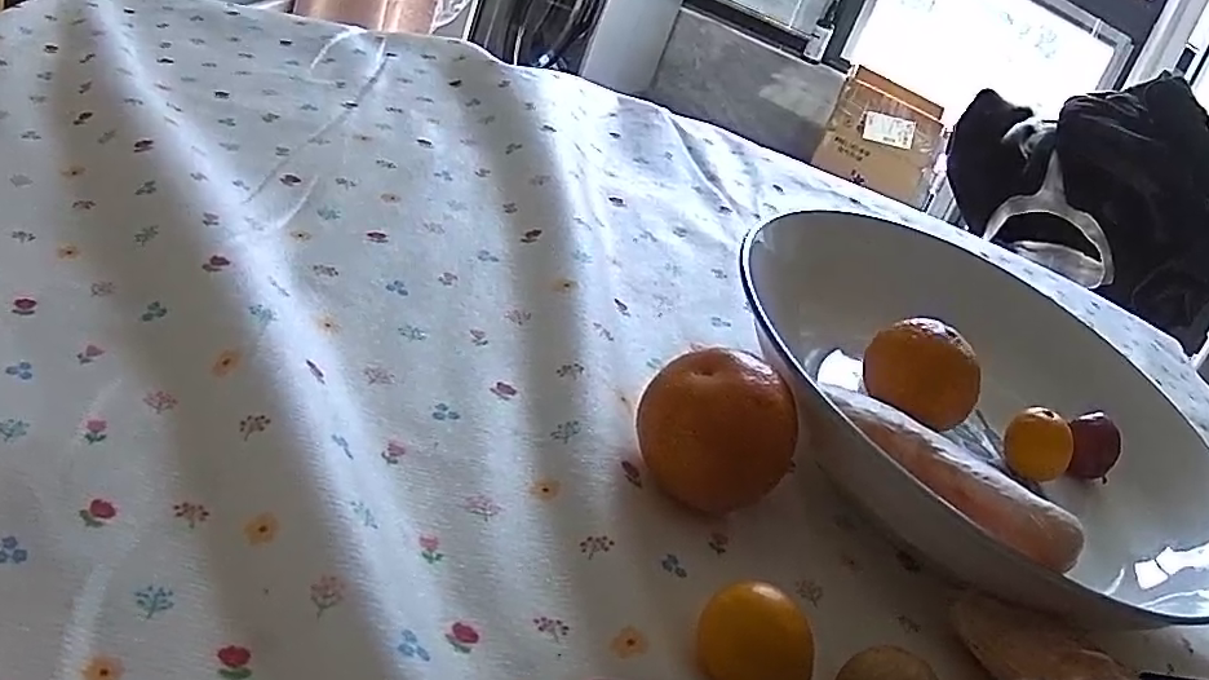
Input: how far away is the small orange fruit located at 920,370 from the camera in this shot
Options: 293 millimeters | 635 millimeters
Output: 293 millimeters
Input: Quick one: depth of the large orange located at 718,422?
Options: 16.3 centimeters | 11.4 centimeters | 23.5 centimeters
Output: 23.5 centimeters
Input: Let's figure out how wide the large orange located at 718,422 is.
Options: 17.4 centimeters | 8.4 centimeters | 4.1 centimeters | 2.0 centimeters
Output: 4.1 centimeters
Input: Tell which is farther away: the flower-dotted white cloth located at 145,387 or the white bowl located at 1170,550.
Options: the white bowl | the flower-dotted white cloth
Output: the white bowl
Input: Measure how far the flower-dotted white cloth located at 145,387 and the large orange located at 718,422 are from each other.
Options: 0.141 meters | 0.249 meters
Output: 0.141 meters
